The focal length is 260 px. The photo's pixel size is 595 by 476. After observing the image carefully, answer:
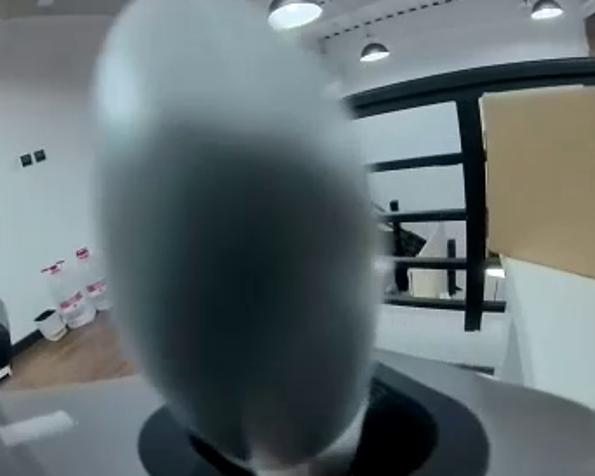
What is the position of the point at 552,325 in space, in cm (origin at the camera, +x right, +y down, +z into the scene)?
(15.7, 5.9, 11.9)

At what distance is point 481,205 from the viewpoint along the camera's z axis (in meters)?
0.655

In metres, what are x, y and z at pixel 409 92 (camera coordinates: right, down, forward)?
(0.303, -0.397, 0.617)

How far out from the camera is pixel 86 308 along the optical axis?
1.863m

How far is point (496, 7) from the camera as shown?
303.6cm

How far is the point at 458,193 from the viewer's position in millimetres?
4999

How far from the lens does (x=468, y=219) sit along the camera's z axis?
0.697 metres

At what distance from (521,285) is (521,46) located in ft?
20.098

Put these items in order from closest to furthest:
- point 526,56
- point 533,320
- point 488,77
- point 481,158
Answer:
point 533,320 → point 488,77 → point 481,158 → point 526,56

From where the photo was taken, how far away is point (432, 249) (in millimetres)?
4106

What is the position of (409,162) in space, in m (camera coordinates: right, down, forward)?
(0.336, -0.226, 0.727)

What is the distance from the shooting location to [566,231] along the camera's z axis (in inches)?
5.22

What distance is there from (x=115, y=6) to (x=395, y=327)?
11.852ft

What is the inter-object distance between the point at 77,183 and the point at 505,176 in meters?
2.804

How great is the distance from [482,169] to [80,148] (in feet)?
9.387

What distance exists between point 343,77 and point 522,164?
20.203 ft

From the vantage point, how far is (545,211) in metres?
0.142

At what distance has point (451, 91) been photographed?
56.2cm

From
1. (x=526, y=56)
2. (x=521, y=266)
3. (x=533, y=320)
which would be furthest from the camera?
(x=526, y=56)

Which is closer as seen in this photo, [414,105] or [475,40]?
[414,105]

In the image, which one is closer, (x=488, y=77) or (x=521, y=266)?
(x=521, y=266)

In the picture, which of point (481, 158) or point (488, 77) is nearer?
point (488, 77)

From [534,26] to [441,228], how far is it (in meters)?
4.413
